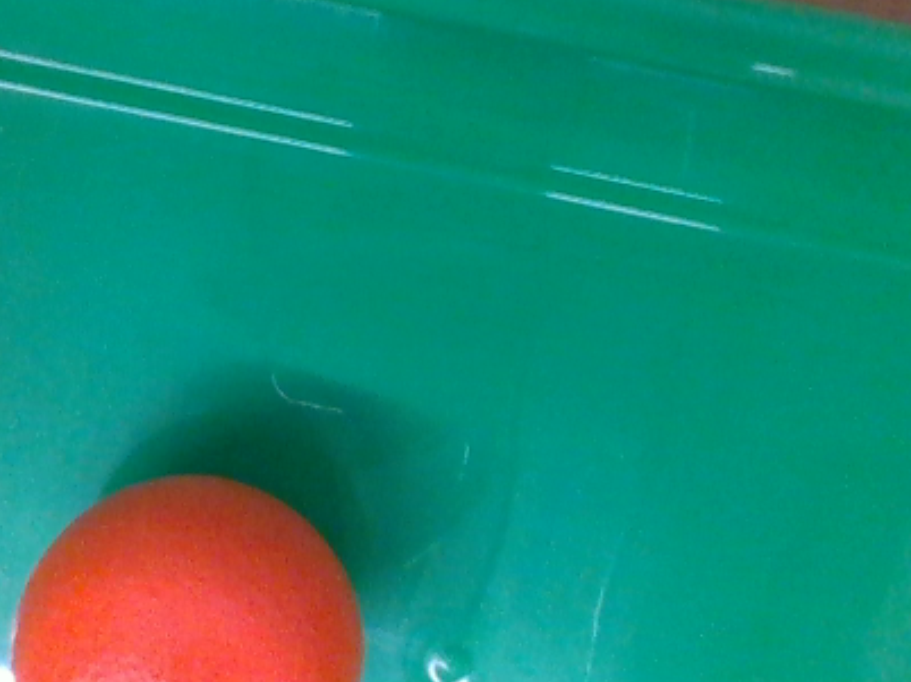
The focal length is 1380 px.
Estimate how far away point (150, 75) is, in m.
0.316
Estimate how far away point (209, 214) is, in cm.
32.3
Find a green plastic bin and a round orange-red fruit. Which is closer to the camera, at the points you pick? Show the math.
Green plastic bin: pixel (644, 313), depth ≈ 32.5 cm
Round orange-red fruit: pixel (191, 642), depth ≈ 26.8 cm
Comparison: 26.8 < 32.5
Closer: round orange-red fruit
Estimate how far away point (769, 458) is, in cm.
32.9
